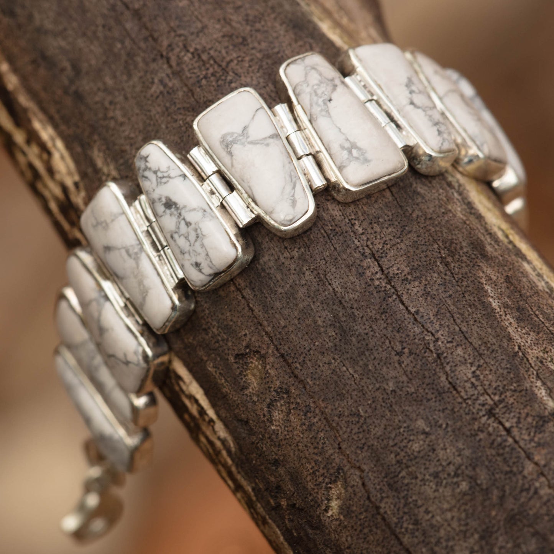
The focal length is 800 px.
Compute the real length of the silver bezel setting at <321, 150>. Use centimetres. That's around 2.2 cm.
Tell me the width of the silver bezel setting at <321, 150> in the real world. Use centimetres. 1.3 cm or so.
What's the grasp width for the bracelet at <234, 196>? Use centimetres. I'd estimate 2.4 cm.
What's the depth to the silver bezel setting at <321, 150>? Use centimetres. Around 11.3 cm.
